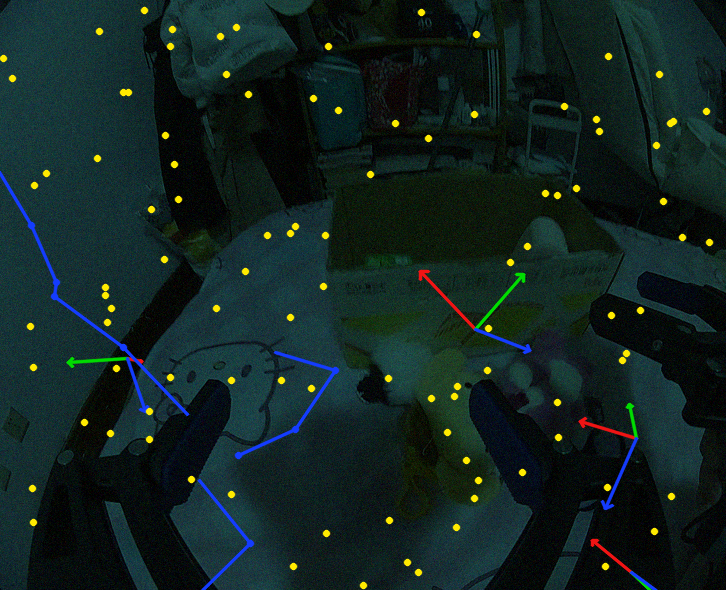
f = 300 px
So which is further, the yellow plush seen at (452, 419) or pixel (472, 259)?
It's pixel (472, 259).

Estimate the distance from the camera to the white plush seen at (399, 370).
The depth is 209 millimetres.

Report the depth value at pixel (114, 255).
I'd estimate 771 millimetres.

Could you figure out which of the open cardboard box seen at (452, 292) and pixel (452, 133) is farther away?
Pixel (452, 133), I'd say.

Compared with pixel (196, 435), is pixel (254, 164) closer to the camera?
No.

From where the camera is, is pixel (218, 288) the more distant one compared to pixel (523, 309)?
Yes.

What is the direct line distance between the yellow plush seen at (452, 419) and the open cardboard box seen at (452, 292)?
I'd say 84 millimetres.

